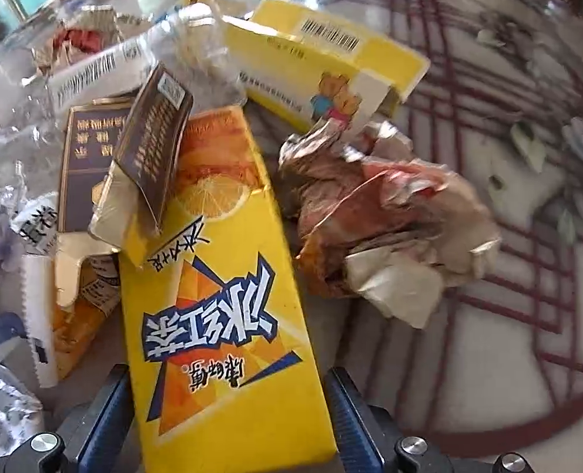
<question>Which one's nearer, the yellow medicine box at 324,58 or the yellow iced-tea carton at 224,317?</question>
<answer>The closer one is the yellow iced-tea carton.</answer>
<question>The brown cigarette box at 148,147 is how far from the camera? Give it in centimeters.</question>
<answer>The brown cigarette box at 148,147 sits about 11.4 cm away.</answer>
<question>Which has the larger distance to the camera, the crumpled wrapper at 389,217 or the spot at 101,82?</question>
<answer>The spot at 101,82, by depth.</answer>
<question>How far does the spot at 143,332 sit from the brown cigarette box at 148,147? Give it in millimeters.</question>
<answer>Roughly 62 mm in a straight line.</answer>
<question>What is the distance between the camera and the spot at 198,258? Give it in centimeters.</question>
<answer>11.1 cm or so.</answer>
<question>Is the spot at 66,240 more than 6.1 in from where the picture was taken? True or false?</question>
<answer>False.</answer>
